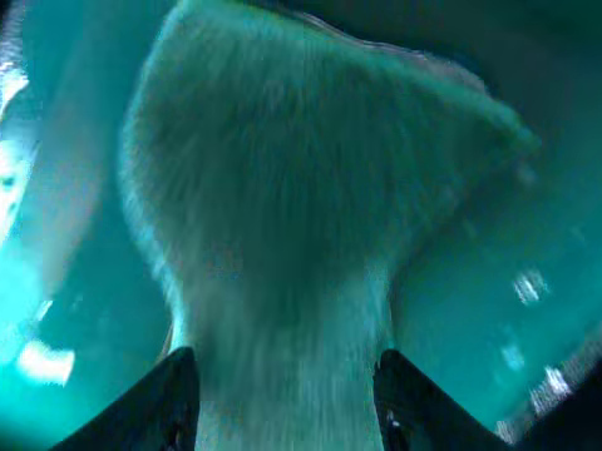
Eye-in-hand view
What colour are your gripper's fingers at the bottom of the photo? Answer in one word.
Black
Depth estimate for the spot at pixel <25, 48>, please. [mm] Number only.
88
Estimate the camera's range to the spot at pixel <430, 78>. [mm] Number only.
91
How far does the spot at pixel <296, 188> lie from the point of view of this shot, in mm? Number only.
97
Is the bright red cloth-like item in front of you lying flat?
It's green, not red.
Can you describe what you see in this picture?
A blurry close-up shows a soft-looking green item, possibly cloth, between two black gripper fingers, with a shiny teal surface behind it.
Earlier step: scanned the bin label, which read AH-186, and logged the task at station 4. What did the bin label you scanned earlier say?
The bin label read AH-186.
